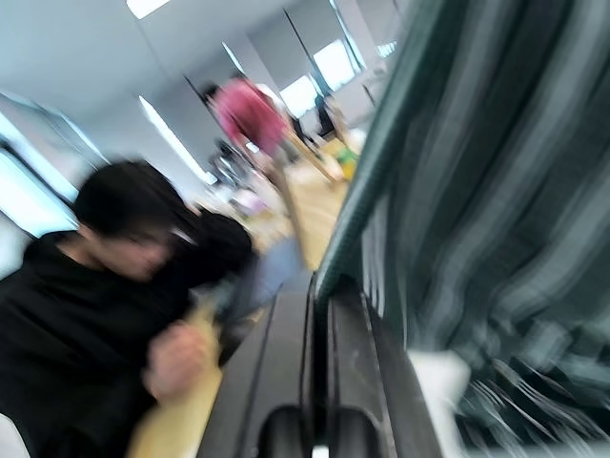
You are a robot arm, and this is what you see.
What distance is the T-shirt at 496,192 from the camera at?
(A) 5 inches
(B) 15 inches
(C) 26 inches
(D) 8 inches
A
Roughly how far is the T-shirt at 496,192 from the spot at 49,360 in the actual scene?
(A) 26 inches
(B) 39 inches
A
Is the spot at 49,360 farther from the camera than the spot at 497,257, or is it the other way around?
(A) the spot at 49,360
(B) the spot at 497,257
A
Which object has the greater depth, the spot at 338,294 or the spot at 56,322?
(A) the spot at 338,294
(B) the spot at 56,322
B
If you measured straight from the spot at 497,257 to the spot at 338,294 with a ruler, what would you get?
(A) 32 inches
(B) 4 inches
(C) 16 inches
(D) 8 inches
B
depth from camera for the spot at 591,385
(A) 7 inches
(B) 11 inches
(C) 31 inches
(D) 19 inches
A
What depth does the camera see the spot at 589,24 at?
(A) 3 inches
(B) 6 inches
A
